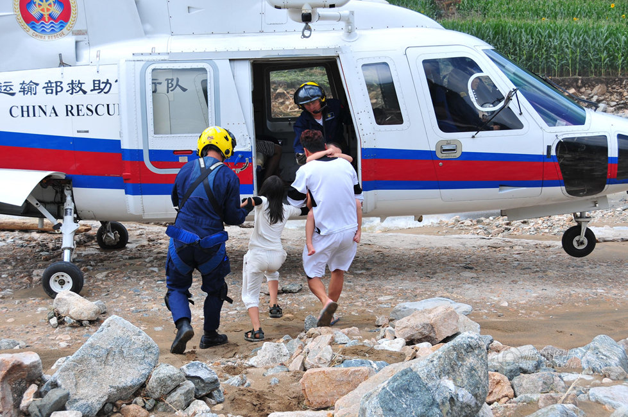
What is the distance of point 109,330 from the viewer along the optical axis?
13.4ft

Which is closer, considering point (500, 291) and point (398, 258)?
point (500, 291)

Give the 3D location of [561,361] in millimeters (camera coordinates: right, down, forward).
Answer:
(1747, 1079, 4633)

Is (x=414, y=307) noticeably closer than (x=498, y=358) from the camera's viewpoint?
No

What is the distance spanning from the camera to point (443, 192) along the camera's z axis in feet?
24.1

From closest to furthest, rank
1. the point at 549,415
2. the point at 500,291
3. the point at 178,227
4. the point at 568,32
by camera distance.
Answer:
the point at 549,415 → the point at 178,227 → the point at 500,291 → the point at 568,32

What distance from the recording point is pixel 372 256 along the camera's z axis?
9016 mm

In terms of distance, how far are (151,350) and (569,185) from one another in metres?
5.14

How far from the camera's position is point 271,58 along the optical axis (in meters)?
7.24

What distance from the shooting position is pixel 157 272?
808 centimetres

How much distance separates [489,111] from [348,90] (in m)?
1.56

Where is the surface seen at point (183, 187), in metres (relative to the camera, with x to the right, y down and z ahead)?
(-1.05, -0.17, 5.27)

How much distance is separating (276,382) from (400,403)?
4.56 ft

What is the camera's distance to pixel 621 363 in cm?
431

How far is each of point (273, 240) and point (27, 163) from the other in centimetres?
333

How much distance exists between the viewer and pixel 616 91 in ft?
55.6

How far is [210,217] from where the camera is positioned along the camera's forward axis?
5.20 meters

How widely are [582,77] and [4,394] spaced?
669 inches

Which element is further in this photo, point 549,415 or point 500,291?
point 500,291

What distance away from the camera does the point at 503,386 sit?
4051mm

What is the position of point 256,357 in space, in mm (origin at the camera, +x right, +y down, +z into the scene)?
(-428, 1113, 4922)

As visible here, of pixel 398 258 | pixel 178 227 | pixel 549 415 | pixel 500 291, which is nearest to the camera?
pixel 549 415

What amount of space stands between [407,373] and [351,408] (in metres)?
0.45
